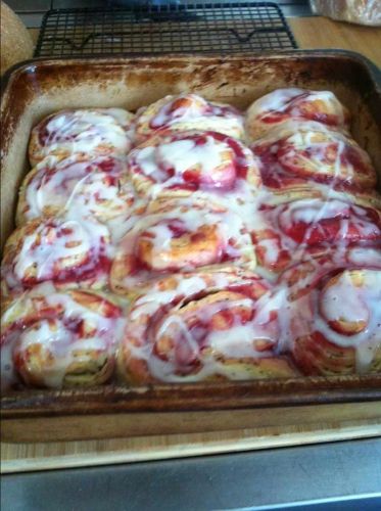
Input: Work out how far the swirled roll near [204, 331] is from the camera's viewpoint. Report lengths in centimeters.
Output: 50.2
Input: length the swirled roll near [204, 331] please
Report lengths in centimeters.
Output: 9.5
